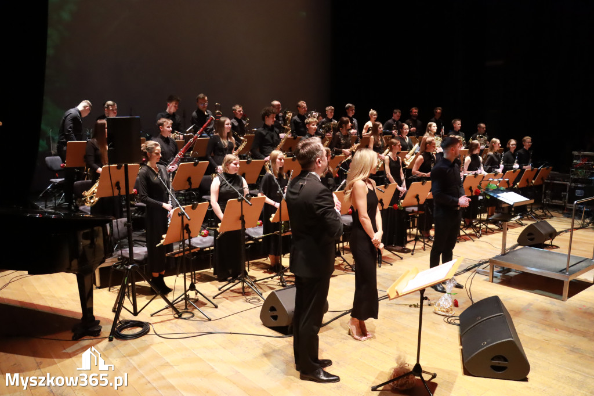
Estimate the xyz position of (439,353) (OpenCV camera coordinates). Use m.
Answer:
(1.31, 1.43, 4.30)

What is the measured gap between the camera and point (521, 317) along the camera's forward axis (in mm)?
5168

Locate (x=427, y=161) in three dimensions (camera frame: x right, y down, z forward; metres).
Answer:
(2.32, -0.64, 8.30)

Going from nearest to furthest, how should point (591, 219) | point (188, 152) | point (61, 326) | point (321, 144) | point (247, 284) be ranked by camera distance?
point (321, 144) → point (61, 326) → point (247, 284) → point (188, 152) → point (591, 219)

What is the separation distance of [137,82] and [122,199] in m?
3.95

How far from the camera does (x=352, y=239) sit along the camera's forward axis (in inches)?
172

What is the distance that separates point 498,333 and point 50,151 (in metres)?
8.71

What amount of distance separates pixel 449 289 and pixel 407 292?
219cm

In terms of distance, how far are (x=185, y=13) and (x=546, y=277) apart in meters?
9.11

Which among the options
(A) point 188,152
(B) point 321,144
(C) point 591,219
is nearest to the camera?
(B) point 321,144

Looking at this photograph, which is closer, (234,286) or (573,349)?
(573,349)

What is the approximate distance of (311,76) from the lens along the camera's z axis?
1359cm

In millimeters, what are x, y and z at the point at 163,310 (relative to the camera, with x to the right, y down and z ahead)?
(-1528, 1283, 5332)

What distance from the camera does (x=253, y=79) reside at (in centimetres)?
1217

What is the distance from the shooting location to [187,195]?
803 cm

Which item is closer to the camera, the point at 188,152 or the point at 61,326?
the point at 61,326

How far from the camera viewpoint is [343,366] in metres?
4.06

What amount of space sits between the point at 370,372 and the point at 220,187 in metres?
3.12

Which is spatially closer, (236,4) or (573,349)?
(573,349)

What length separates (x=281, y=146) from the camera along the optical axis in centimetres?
925

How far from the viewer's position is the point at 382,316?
5.14 meters

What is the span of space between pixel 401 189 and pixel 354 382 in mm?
4712

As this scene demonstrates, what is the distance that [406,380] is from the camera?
3654mm
